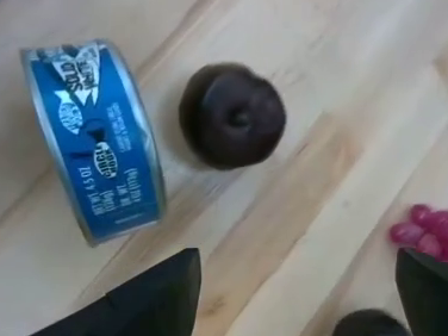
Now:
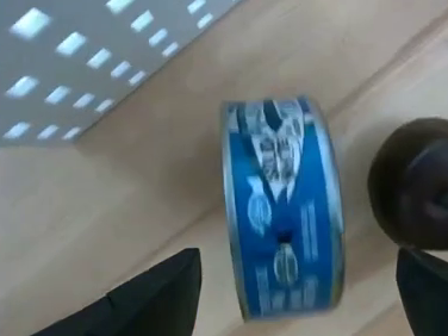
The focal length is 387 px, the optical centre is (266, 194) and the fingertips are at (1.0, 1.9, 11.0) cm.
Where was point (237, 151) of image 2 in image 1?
[41, 75]
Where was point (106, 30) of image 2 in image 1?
out of view
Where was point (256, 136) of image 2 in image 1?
[57, 62]
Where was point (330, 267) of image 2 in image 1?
[146, 162]
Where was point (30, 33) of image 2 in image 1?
out of view
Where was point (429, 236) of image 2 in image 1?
[232, 152]
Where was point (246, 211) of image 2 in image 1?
[58, 118]
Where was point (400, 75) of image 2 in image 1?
[190, 37]
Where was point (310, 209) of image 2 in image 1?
[116, 109]
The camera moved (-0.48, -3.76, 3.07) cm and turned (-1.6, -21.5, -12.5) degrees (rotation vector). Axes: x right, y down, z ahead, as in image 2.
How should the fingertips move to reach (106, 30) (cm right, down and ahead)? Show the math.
In image 1: out of view, so can't triangulate
Estimated depth ≈ 12.2 cm
Right of the camera = (x − centre x) × depth ÷ focal length = (106 − 266) × 12.2 ÷ 387 = -5.0 cm
Down from the camera = (y − centre y) × depth ÷ focal length = (30 − 194) × 12.2 ÷ 387 = -5.2 cm
From the fingertips = (right, down, depth) − fingertips = (-5.0, -5.2, 12.2) − (1.0, 1.9, 11.0) = (-6.0, -7.1, 1.2) cm
Between the fingers? no
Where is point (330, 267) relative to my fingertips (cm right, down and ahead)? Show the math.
In image 1: (146, 162)
Lens distortion: small
Corrected for the turn = (146, 162) rotated by (1.6, 21.5, 12.5) degrees = (304, 144)
Parallax in y = 144 − 267 = -123 px
Pixels from centre = 144 − 194 = -50 px
Depth = (focal length × move down − pixels from centre × move ahead) ÷ parallax = (387 × (-3.76) − (-50) × 3.07) ÷ (-123) = (-1455.12 − (-153.5)) ÷ (-123) = -1301.62 ÷ (-123) = 10.6 cm
Right of the camera = (x − centre x) × depth ÷ focal length = (330 − 266) × 10.6 ÷ 387 = 1.8 cm
Down from the camera = (y − centre y) × depth ÷ focal length = (267 − 194) × 10.6 ÷ 387 = 2.0 cm
From the fingertips = (right, down, depth) − fingertips = (1.8, 2.0, 10.6) − (1.0, 1.9, 11.0) = (0.8, 0.1, -0.4) cm
Between the fingers? yes
